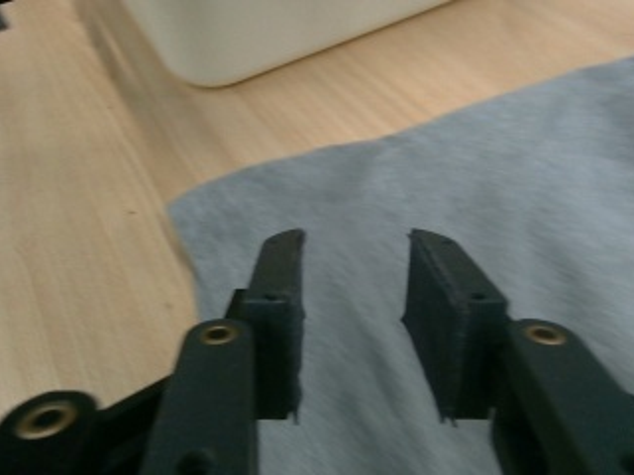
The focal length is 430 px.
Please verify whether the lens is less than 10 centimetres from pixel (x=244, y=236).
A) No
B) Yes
A
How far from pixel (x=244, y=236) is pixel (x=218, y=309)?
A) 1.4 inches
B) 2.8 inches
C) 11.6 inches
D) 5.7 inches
A
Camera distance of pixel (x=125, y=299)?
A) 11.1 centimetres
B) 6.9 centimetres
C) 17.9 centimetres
C
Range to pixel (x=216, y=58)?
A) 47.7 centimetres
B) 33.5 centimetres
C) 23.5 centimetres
C
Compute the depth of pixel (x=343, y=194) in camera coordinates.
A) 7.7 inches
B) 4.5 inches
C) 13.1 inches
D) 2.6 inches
A
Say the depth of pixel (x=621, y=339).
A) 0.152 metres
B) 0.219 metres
A
